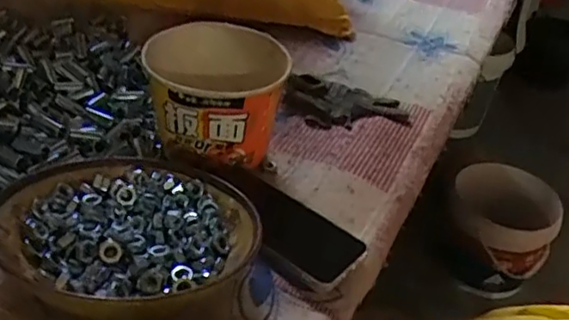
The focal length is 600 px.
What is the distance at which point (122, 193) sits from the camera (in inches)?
19.20

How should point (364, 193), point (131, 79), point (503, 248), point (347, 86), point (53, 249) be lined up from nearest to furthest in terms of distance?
point (53, 249), point (364, 193), point (131, 79), point (347, 86), point (503, 248)

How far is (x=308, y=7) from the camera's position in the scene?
903 millimetres

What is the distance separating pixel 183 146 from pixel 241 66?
0.122m

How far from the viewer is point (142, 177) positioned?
0.500m

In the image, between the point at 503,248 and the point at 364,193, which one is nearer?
the point at 364,193

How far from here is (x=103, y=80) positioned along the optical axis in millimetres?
716

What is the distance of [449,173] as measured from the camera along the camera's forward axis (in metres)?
1.448

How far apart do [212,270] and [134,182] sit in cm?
10.9

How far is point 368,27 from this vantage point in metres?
0.962

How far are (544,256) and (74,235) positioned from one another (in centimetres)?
94.1

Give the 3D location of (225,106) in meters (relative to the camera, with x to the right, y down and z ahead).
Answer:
(-0.053, -0.049, 0.543)

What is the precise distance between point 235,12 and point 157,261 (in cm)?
60.9

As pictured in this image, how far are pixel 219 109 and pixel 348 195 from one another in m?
0.161

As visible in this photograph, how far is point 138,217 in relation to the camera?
472 millimetres

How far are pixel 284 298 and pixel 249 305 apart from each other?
0.033 m

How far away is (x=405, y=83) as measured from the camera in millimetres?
842

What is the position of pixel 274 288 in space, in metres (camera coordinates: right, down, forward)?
(-0.008, 0.104, 0.485)

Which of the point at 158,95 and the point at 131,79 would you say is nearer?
the point at 158,95

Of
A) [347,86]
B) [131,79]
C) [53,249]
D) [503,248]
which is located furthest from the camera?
[503,248]

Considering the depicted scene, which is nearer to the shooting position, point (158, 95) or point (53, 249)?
point (53, 249)

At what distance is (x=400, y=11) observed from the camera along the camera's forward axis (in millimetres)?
1027

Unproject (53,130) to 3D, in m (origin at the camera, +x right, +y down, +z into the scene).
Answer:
(-0.226, -0.029, 0.586)
